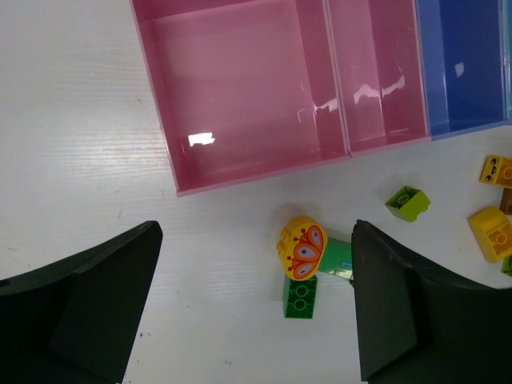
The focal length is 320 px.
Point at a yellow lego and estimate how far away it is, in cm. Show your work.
Position in the image: (491, 226)
Opposite edges: (483, 209), (506, 256)
Size in the image = √((506 - 483)² + (256 - 209)²) = 52 px
Physical size ≈ 5.8 cm
Depth = focal length × physical size / size in the image = 320 × 5.8 / 52 = 35.7 cm
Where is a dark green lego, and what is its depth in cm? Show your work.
Position in the image: (299, 295)
Opposite edges: (300, 282), (300, 318)
Size in the image = 318 - 282 = 36 px
Physical size ≈ 4.1 cm
Depth = focal length × physical size / size in the image = 320 × 4.1 / 36 = 36.4 cm
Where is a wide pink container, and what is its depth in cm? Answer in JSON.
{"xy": [270, 87], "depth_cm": 32.0}
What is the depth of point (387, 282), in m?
0.10
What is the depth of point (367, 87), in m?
0.33
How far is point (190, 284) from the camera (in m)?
0.35
